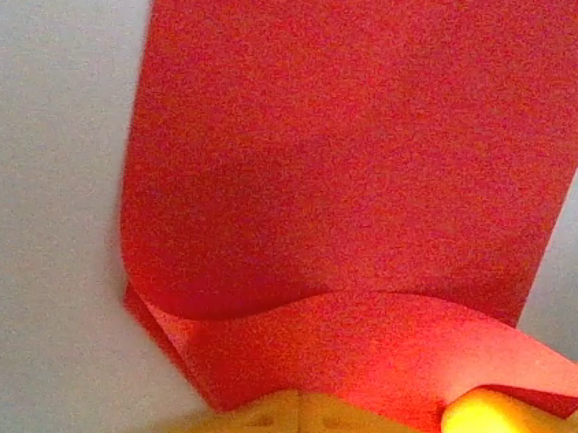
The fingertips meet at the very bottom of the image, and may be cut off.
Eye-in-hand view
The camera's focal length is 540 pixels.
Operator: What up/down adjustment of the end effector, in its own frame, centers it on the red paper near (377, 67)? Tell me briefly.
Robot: It's 5.6 cm up.
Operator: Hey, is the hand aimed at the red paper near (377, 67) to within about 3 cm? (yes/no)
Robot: no
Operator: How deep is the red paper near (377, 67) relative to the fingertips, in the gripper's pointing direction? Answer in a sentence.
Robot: In the gripper's forward direction, the gap from the tips to the red paper near (377, 67) measures 1.7 cm.
